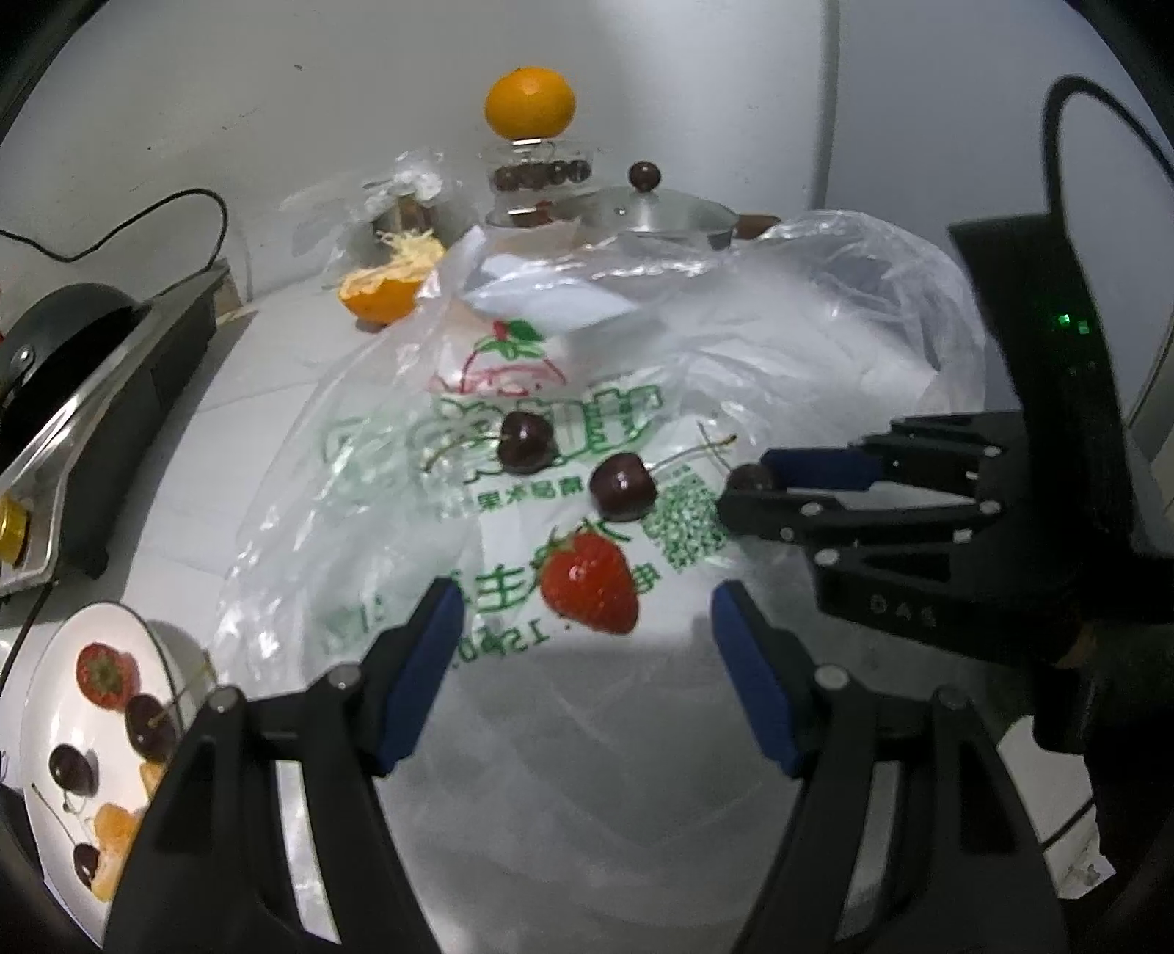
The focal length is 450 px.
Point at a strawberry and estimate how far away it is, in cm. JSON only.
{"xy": [588, 583], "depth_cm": 14.9}
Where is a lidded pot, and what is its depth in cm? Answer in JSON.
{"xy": [660, 213], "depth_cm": 35.3}
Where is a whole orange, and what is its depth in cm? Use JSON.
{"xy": [529, 102], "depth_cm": 33.0}
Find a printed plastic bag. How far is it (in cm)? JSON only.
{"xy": [403, 526], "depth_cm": 18.7}
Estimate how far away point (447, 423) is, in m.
0.20
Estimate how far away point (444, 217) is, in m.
0.44
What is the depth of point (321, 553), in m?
0.16
